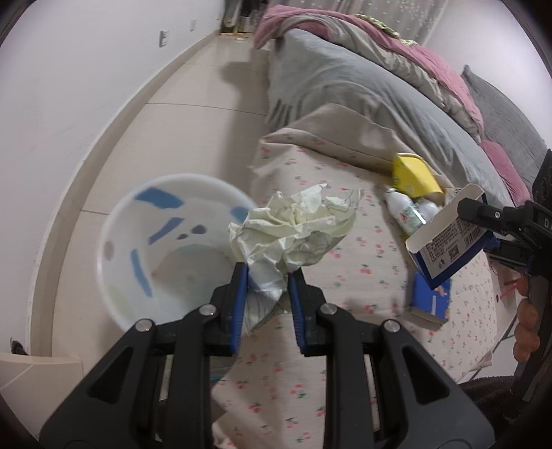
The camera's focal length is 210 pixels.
measured distance the point at [301, 209] to the point at [169, 335] (inches): 4
depth at the point at [375, 85] (inches): 9
depth of the point at [364, 245] (inches): 9
